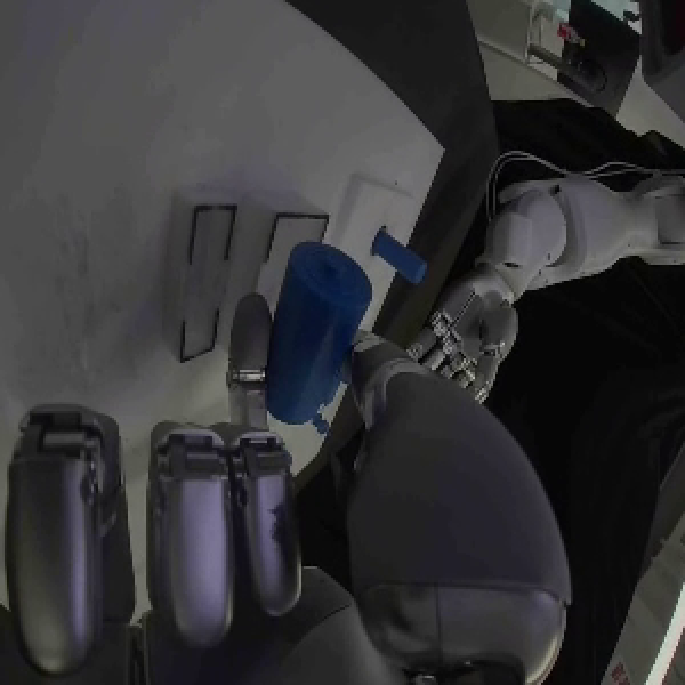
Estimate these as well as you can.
- Who is nearer to the camera, the surface at (51, 240) or the surface at (176, 341)?
= surface at (51, 240)
- Distance of the surface at (425, 291) from the lens (millimeters)? No need to be exact. Just the number.
= 553
- Between the surface at (343, 183) and the surface at (122, 373), which is further from where the shot was taken?
= surface at (343, 183)
- What's the distance from my viewpoint to the surface at (268, 87) (millimeters)? No need to be exact. Just the number.
= 106
- What's the depth to the surface at (295, 67) (millimeters)? No need to be exact. Just the number.
= 112
